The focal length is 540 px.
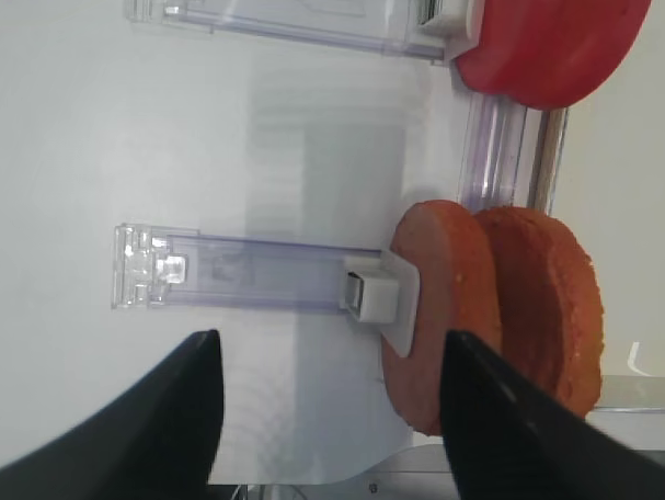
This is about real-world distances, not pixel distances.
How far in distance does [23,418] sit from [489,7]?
27.5 cm

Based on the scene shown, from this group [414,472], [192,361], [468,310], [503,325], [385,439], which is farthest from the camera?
[414,472]

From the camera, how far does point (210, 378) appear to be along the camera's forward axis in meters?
0.11

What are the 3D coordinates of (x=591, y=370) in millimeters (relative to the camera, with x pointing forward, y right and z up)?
(187, 88, -41)

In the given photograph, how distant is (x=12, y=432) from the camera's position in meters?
0.26

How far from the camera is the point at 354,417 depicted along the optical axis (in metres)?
0.29

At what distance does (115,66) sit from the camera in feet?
0.77

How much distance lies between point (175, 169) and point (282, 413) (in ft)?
0.44

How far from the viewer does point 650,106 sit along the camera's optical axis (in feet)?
0.92

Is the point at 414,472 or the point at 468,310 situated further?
the point at 414,472

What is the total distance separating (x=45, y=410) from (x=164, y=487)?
0.21m

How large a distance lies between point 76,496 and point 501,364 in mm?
72

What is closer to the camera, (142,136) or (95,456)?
(95,456)

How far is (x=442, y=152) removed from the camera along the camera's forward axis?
0.27 m

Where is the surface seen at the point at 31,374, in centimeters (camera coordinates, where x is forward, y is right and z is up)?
(25.5, -14.1, -5.8)

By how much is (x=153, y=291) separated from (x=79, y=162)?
6.7 cm

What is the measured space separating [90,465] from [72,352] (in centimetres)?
20.9

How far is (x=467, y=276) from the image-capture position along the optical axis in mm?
181

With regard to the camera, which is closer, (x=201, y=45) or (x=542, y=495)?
(x=542, y=495)

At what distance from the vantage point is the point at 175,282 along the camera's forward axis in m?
0.26

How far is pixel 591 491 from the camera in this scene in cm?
6.3

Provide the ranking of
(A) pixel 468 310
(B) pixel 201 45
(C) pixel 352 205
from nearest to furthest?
(A) pixel 468 310, (B) pixel 201 45, (C) pixel 352 205

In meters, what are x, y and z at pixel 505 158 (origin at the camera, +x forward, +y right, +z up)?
(0.272, 0.088, 0.046)
